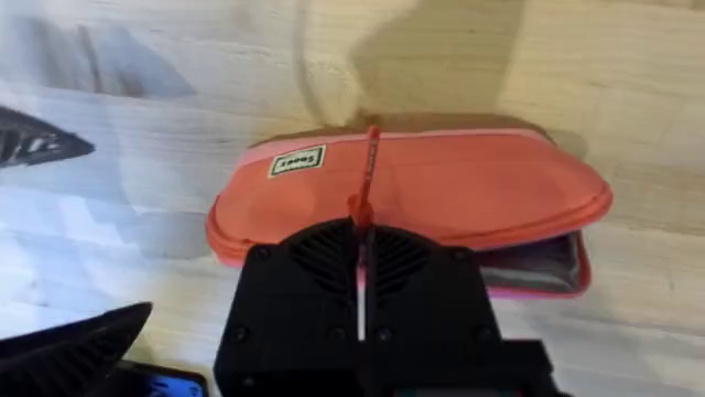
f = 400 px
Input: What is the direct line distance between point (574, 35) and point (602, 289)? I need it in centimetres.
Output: About 19.4 cm
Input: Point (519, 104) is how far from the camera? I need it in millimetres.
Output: About 256 mm
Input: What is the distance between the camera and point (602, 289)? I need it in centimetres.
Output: About 31.2 cm
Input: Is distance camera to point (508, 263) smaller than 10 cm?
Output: No
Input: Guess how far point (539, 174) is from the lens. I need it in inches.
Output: About 8.3 in
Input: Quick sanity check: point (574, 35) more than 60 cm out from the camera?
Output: No
